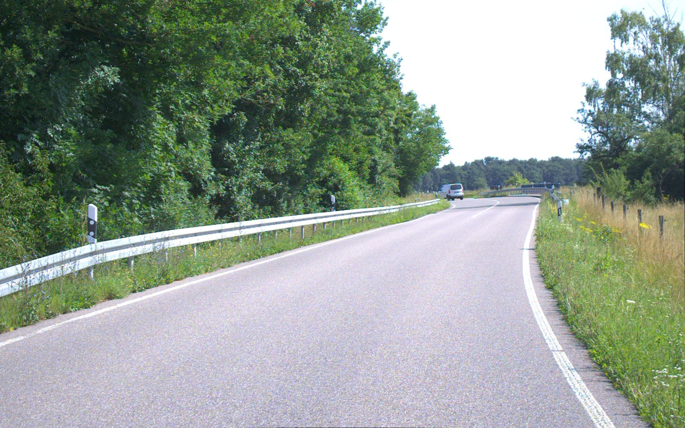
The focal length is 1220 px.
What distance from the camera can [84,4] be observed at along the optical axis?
20.8 metres

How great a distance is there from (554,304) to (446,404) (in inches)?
302

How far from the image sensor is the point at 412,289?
18.0 meters

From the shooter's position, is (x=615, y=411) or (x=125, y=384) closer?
(x=615, y=411)

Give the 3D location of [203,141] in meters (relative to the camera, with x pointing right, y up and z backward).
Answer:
(-3.39, 1.67, -30.38)

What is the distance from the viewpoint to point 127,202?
23512 millimetres

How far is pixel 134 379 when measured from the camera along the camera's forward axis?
9.66 m

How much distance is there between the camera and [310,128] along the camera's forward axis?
43761 mm

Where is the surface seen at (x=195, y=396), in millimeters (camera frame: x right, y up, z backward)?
(-1045, -1343, -8843)

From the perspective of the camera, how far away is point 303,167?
1811 inches

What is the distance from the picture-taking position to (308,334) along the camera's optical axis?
12.6m

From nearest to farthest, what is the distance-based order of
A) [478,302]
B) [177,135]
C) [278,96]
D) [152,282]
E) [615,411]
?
[615,411] → [478,302] → [152,282] → [177,135] → [278,96]

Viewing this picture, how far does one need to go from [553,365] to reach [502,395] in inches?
66.2

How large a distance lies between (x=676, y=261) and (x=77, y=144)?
1057 cm

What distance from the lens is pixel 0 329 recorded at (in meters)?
12.4

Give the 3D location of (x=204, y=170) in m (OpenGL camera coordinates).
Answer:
(-3.56, 1.03, -32.18)

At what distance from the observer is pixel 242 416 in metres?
8.10

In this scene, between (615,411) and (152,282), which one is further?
(152,282)

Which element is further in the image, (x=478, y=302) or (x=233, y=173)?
(x=233, y=173)

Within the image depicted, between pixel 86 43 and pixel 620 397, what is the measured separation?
1918cm

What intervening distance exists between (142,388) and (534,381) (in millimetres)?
3063

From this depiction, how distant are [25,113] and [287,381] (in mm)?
12695

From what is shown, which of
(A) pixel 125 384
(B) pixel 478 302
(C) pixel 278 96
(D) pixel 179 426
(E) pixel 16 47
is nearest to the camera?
(D) pixel 179 426
